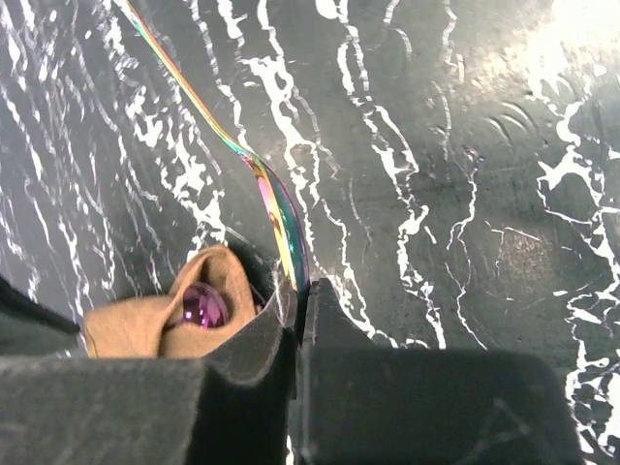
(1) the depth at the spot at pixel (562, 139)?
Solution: 19.5 centimeters
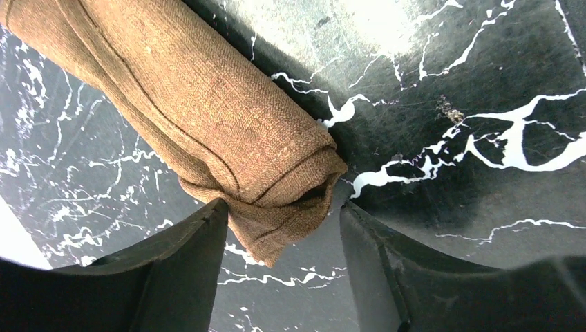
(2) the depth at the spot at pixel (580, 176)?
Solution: 9.8 centimeters
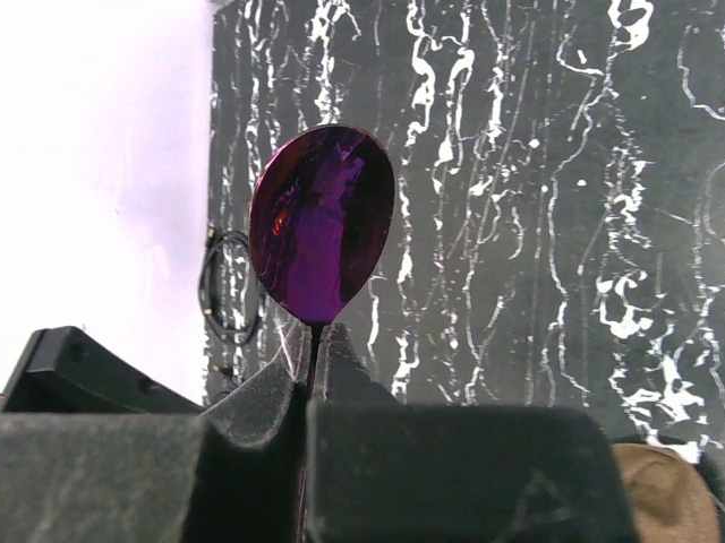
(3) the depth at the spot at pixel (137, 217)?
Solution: 66.3 centimeters
